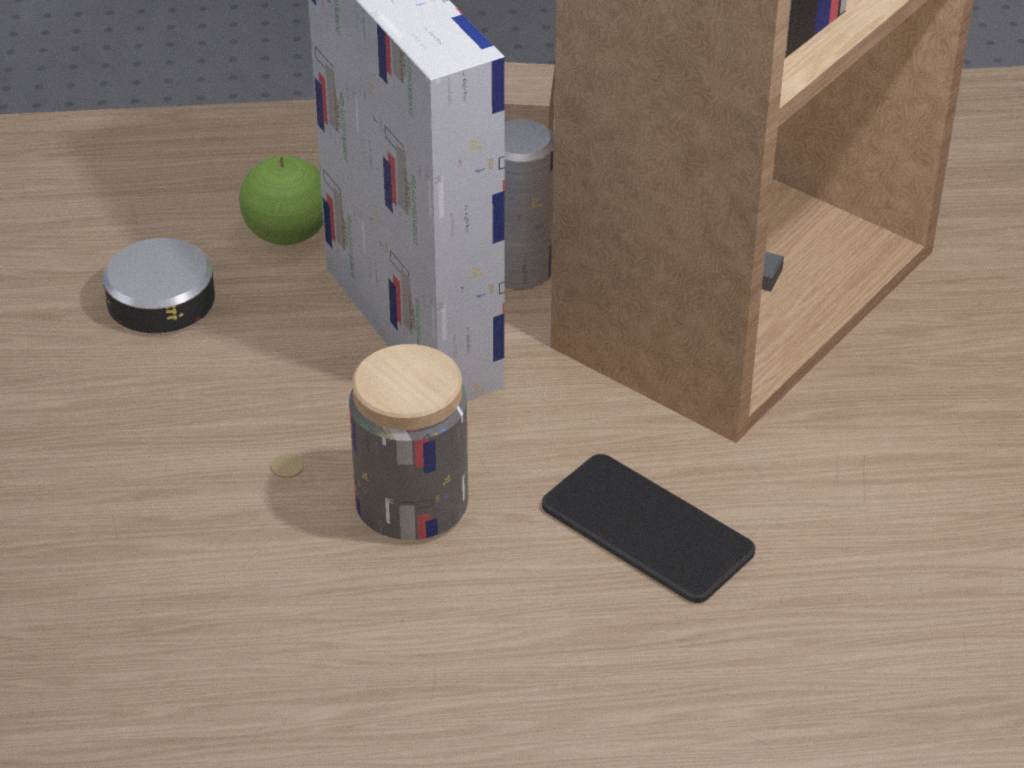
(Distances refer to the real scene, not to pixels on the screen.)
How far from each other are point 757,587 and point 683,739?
14.5 cm

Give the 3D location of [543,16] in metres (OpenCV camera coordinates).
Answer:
(0.046, -0.533, 3.288)

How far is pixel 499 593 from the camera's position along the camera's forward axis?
5.127 feet

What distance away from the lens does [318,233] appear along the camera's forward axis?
6.089 feet

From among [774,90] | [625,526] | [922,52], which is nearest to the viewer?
[774,90]

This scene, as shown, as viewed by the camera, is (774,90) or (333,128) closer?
(774,90)

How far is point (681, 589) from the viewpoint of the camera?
1.556m

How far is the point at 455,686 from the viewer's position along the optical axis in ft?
4.926

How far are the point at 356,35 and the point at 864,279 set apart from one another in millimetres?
466

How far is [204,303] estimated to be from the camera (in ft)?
5.789

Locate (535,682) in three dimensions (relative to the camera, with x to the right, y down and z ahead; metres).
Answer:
(0.016, 0.198, 1.504)

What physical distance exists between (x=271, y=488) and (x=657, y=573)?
0.289m

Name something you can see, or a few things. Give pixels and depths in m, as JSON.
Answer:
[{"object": "jar", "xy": [409, 442], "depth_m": 1.528}, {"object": "can", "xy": [528, 203], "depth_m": 1.740}]

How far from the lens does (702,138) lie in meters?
1.523

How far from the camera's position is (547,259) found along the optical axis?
1791mm

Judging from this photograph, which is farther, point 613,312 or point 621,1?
point 613,312

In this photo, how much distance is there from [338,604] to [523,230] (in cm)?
36.1

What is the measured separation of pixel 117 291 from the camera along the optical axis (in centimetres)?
174.7
